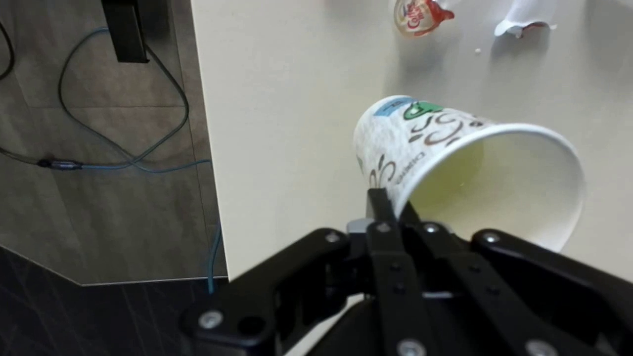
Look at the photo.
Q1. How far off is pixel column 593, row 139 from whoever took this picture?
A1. about 329 millimeters

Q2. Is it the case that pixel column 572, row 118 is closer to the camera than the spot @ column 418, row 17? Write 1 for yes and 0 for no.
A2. 0

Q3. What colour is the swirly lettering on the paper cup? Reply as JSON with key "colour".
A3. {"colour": "brown"}

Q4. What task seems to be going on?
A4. Gripping a paper cup

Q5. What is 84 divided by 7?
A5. 12

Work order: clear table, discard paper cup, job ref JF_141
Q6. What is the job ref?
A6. The job ref is JF_141.

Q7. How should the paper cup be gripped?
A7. Gently, to avoid crushing it

